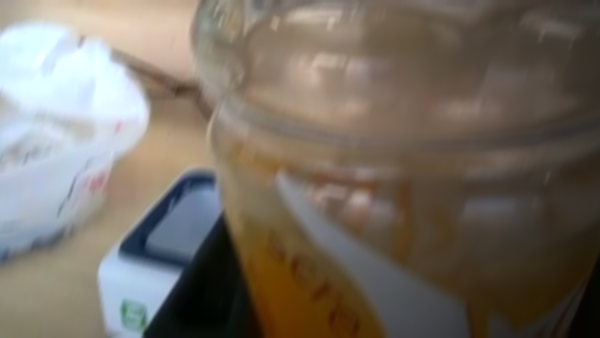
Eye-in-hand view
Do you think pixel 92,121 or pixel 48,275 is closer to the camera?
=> pixel 48,275
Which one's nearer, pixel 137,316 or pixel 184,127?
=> pixel 137,316
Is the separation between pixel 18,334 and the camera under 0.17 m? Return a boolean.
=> false
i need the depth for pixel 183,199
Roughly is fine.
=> approximately 0.33 m
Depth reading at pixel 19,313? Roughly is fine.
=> approximately 0.35 m
